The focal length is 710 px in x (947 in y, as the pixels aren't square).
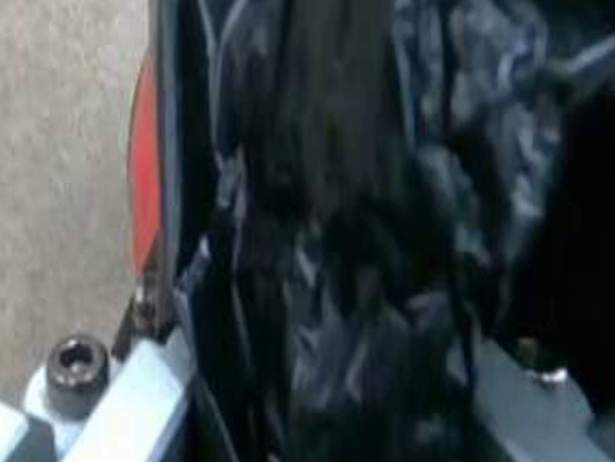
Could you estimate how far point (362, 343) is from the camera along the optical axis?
0.073 meters

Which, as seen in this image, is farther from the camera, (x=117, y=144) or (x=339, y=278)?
(x=117, y=144)

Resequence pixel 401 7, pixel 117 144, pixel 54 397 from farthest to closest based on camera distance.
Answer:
pixel 117 144
pixel 54 397
pixel 401 7

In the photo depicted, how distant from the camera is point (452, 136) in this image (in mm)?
68

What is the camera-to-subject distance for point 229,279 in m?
0.080

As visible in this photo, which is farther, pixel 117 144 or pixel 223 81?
pixel 117 144

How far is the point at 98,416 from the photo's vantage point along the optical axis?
78 mm

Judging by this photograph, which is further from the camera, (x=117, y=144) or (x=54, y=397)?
(x=117, y=144)

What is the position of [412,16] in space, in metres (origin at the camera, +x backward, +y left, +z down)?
(-0.065, -0.009, -0.015)

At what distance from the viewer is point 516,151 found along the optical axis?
68mm

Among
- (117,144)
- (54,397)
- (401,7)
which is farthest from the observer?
(117,144)

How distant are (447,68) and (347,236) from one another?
0.015m

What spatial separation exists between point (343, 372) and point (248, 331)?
0.46 inches

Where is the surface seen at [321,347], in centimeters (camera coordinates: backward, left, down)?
(-7.5, -0.1, 0.9)

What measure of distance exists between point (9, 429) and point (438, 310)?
4.7cm

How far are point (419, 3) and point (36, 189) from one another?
1.226 feet

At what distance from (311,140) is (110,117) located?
0.387 m

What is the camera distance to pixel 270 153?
0.075 metres

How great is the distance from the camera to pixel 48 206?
0.397 meters

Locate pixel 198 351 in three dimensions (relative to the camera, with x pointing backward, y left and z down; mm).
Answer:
(-81, 13, 10)

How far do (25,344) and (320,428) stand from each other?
1.088 ft

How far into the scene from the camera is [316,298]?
0.244 feet

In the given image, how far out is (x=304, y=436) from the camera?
0.077 metres
